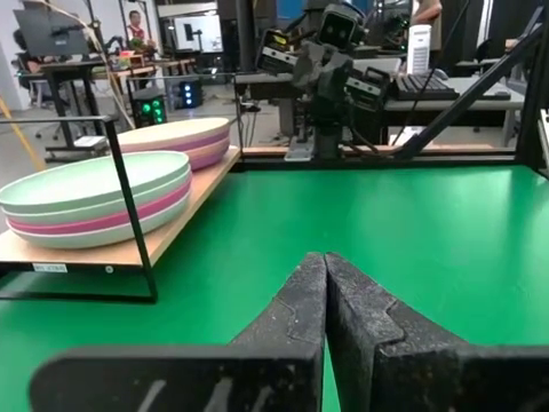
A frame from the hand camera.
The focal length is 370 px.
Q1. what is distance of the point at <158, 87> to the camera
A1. 14.0 ft

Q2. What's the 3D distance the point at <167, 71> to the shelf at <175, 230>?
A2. 13.9 ft

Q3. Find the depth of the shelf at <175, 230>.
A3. 1.4 ft

